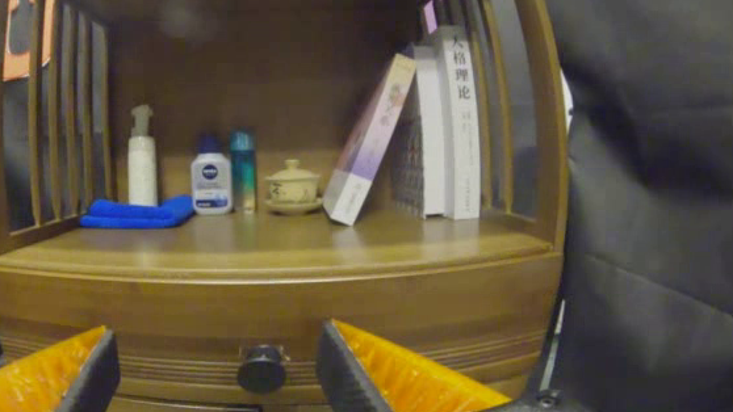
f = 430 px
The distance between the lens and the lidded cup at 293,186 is 621 millimeters.
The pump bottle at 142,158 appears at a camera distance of 612 millimeters.
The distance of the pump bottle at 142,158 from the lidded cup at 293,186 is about 252 millimeters.
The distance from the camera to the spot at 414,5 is 665 millimeters.
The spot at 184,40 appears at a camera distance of 635 millimeters.
